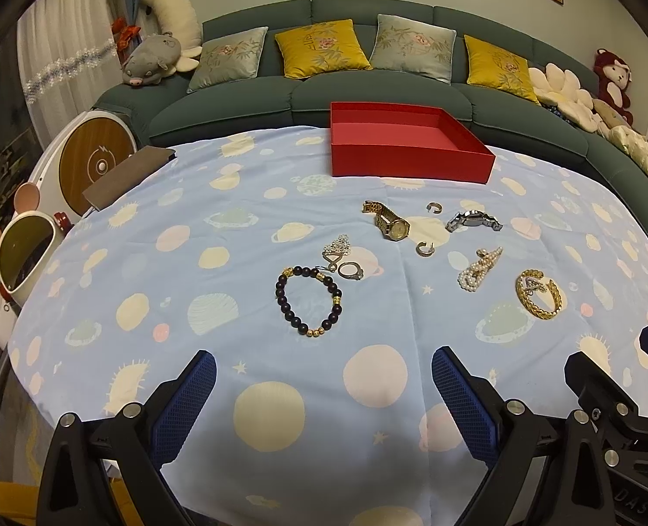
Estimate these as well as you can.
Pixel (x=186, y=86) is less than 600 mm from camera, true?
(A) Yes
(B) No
(B) No
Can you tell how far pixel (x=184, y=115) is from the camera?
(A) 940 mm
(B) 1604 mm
(A) 940 mm
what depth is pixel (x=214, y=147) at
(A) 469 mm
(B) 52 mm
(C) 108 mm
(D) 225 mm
(A) 469 mm
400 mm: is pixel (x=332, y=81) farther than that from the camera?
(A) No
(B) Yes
(B) Yes
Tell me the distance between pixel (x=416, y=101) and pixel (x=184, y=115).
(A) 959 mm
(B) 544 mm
(A) 959 mm
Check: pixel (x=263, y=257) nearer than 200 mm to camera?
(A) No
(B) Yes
(A) No
